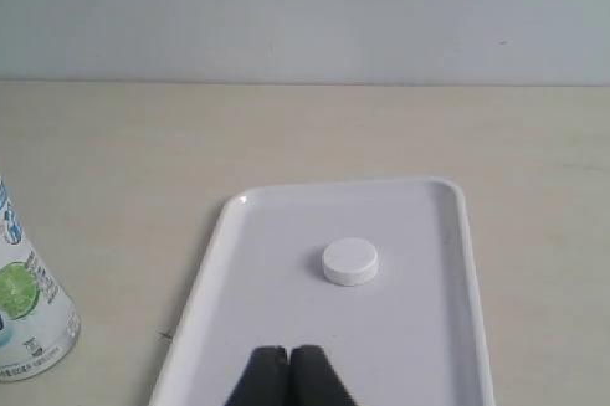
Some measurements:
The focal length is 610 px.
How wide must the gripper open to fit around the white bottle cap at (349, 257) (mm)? 39 mm
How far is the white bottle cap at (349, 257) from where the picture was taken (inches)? 17.2 in
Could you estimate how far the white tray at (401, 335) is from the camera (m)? 0.390 m
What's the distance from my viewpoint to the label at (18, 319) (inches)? 15.1 in
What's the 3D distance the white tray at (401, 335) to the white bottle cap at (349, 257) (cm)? 7.2 cm
